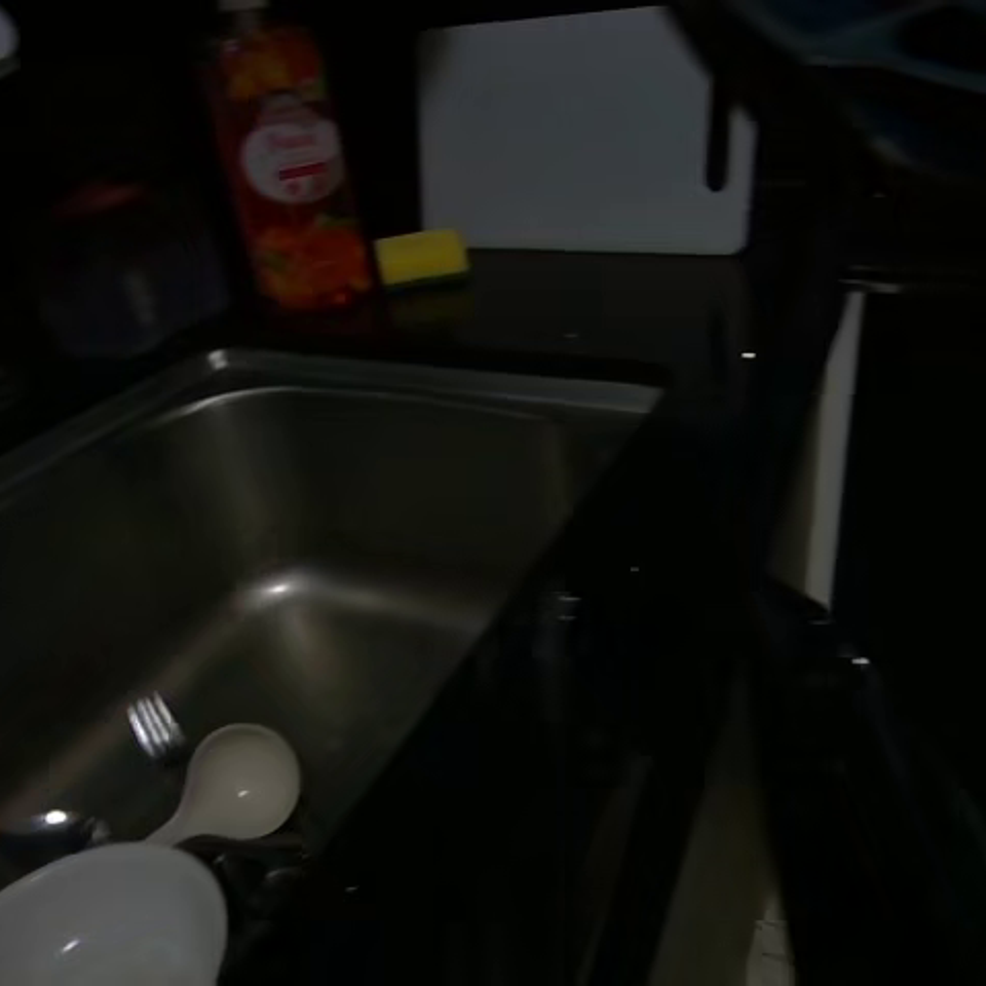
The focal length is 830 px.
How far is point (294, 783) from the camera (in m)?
0.511
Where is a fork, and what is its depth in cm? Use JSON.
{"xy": [157, 724], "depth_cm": 55.3}
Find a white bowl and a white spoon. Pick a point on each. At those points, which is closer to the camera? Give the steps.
White bowl: pixel (72, 925), depth: about 43.9 cm
White spoon: pixel (237, 777), depth: about 50.8 cm
Comparison: 43.9 < 50.8
Closer to the camera: white bowl
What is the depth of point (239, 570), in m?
0.633
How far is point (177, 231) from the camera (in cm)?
61.7
